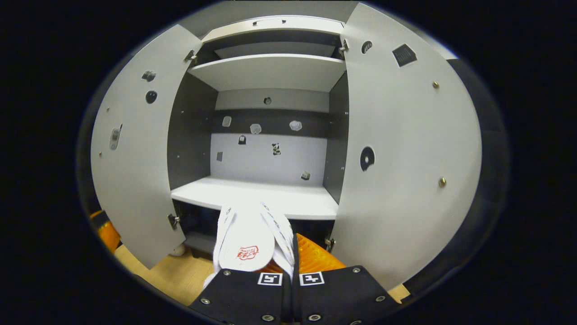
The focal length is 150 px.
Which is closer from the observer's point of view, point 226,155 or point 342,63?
point 342,63

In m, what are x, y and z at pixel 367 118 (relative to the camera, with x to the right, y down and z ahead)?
(0.128, -0.087, 0.200)

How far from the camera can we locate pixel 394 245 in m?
0.10

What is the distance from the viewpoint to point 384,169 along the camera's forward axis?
0.517 ft

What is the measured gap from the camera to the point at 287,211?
320 millimetres

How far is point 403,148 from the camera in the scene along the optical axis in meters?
0.12

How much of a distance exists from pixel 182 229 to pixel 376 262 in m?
0.52

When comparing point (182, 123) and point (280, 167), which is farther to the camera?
point (280, 167)

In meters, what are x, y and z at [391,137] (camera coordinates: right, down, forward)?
(0.126, -0.039, 0.142)

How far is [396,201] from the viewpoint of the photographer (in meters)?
0.12

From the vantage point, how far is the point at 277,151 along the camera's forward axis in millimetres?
577

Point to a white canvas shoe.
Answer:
[245, 234]

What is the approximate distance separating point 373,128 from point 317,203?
10.65 inches

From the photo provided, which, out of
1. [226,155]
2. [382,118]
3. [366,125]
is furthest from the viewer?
[226,155]

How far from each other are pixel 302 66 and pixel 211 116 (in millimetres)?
438

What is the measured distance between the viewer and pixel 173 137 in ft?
1.08

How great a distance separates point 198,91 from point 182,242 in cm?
60.2

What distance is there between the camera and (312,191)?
49.0cm
